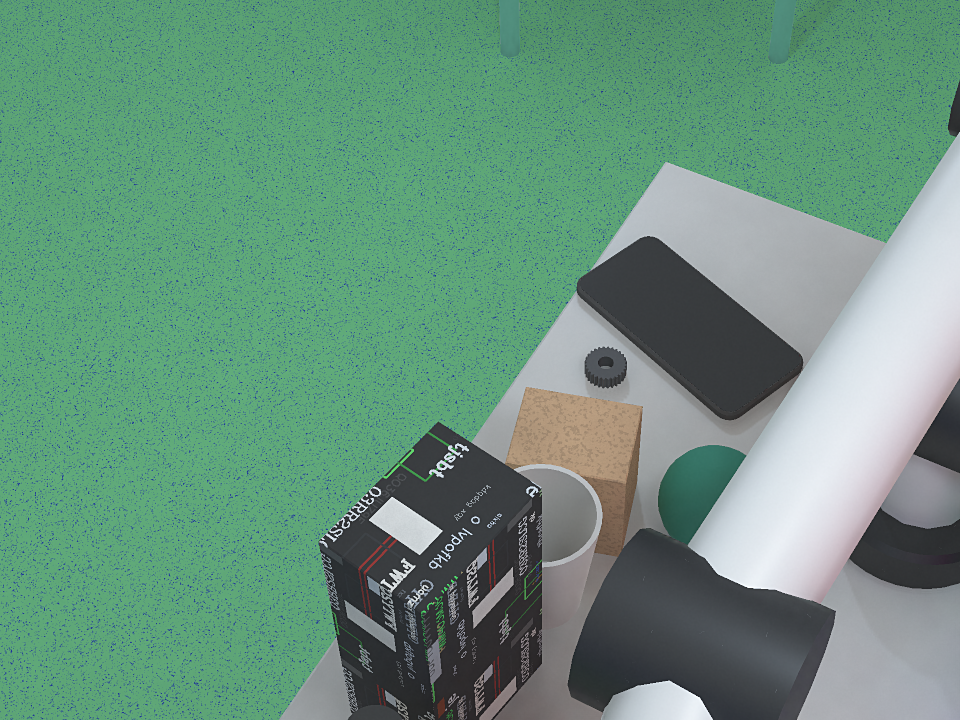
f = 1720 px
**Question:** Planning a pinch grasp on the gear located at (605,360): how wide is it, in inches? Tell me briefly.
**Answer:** Probably around 1.0 inches.

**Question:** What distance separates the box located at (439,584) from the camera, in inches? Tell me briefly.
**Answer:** About 32.4 inches from the camera.

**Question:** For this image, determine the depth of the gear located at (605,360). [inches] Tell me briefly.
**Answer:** Approximately 44.5 inches.

